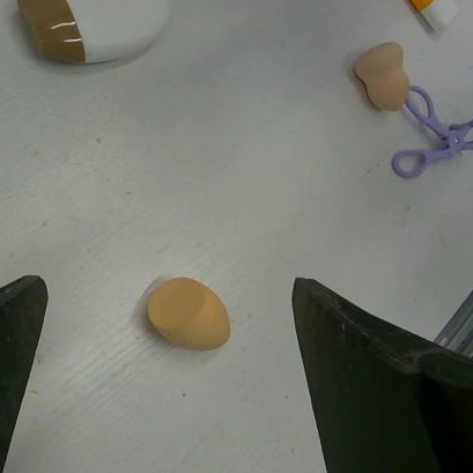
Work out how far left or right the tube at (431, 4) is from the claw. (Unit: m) right 0.240 metres
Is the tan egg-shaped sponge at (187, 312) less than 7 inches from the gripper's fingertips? yes
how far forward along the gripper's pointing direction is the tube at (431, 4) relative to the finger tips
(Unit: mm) 363 millimetres
